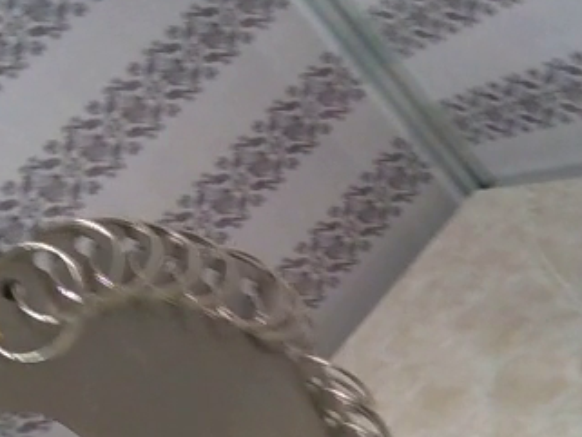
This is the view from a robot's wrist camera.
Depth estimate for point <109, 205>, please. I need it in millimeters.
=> 760 millimeters
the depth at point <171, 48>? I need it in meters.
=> 0.791 meters
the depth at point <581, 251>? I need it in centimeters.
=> 60.1 centimeters
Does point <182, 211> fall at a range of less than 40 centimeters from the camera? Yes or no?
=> no
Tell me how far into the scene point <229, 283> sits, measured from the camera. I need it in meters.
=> 0.152 meters
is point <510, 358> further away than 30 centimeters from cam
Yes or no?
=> yes
